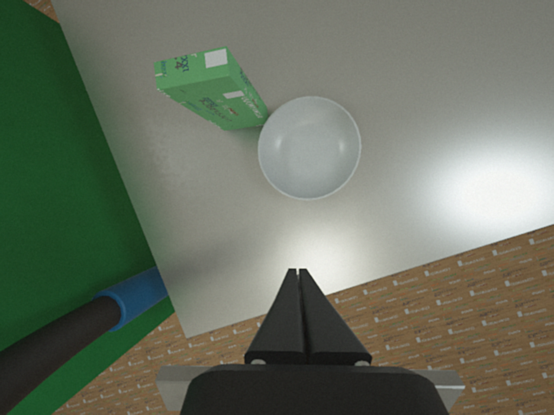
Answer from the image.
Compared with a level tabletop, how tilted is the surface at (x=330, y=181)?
about 40 degrees
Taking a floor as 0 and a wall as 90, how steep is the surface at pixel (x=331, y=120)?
about 37 degrees
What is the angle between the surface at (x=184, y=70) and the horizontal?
about 0 degrees
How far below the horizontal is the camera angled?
about 79 degrees
